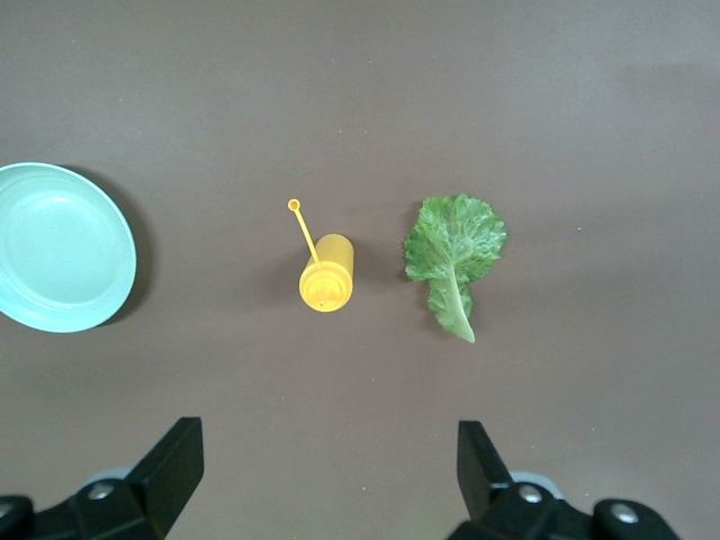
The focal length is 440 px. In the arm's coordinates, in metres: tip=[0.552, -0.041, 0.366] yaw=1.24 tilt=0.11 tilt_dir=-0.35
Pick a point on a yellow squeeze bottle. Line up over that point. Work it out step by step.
Yellow squeeze bottle: pixel (326, 280)
Going straight down, the gripper lands at: (348, 282)
Gap right in the image ≈ -0.018 m
Gap up in the image ≈ 0.004 m
Image right, in the arm's axes = (cos(yaw), sin(yaw)) = (cos(1.24), sin(1.24)) = (0.325, 0.946)
Image up, in the arm's axes = (-sin(yaw), cos(yaw)) = (-0.946, 0.325)
Move = gap right × image right + gap up × image up = -0.018 × (0.325, 0.946) + 0.004 × (-0.946, 0.325) = (-0.010, -0.016) m
Target = tip + move = (0.552, -0.041) + (-0.010, -0.016) = (0.542, -0.057) m
Length of the move = √((-0.010)² + (-0.016)²) = 0.019 m
Lined up to begin with (within 0.02 m)? 0.019 < 0.02, so yes
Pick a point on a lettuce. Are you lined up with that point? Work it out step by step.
Lettuce: pixel (456, 239)
Going straight down, the gripper lands at: (348, 282)
Gap right in the image ≈ 0.122 m
Gap up in the image ≈ 0.018 m
Image right, in the arm's axes = (cos(yaw), sin(yaw)) = (cos(1.24), sin(1.24)) = (0.325, 0.946)
Image up, in the arm's axes = (-sin(yaw), cos(yaw)) = (-0.946, 0.325)
Move = gap right × image right + gap up × image up = 0.122 × (0.325, 0.946) + 0.018 × (-0.946, 0.325) = (0.023, 0.121) m
Target = tip + move = (0.552, -0.041) + (0.023, 0.121) = (0.575, 0.080) m
Length of the move = √(0.023² + 0.121²) = 0.123 m
Lined up (within 0.02 m)? 0.123 ≥ 0.02, so no
